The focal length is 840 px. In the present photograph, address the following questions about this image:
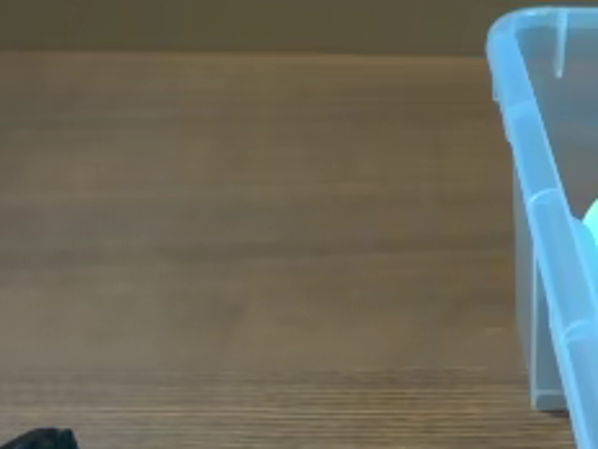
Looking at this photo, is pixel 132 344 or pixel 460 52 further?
pixel 460 52

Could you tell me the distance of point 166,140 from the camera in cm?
52.8

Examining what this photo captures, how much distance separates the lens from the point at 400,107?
0.543 meters

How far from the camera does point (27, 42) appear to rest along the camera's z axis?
65.0 centimetres

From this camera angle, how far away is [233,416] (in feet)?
1.121

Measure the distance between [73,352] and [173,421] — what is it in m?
0.064

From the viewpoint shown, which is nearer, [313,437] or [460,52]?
[313,437]

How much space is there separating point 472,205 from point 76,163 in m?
0.228

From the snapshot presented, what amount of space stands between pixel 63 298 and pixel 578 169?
0.784 feet

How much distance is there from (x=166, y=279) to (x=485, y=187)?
6.85 inches

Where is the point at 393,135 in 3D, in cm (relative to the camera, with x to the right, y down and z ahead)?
(5.9, -5.5, 51.5)

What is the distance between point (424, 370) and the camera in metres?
0.350

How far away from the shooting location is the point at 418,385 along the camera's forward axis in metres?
0.343

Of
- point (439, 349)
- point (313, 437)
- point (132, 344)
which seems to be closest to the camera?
point (313, 437)

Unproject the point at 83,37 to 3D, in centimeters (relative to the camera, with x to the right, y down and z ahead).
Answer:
(-14.9, -13.5, 64.0)

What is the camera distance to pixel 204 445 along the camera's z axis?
0.333 metres

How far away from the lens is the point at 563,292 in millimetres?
185

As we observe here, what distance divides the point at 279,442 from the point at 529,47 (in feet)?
0.582

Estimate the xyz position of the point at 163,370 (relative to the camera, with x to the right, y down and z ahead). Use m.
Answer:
(-0.052, 0.059, 0.368)

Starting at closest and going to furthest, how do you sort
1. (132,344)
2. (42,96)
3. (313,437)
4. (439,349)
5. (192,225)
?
1. (313,437)
2. (439,349)
3. (132,344)
4. (192,225)
5. (42,96)

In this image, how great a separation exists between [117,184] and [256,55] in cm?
17.8

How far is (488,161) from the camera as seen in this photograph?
1.576ft

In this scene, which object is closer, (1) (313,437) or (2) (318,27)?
(1) (313,437)
